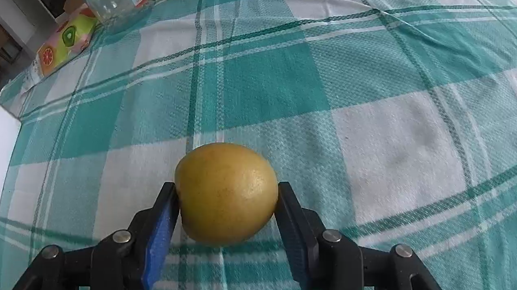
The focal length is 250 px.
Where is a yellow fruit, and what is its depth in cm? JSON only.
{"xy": [226, 193], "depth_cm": 9.4}
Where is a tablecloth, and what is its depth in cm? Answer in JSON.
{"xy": [384, 97], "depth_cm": 14.2}
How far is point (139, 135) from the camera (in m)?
0.20
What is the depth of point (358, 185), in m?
0.12
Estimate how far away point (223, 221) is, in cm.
9.3
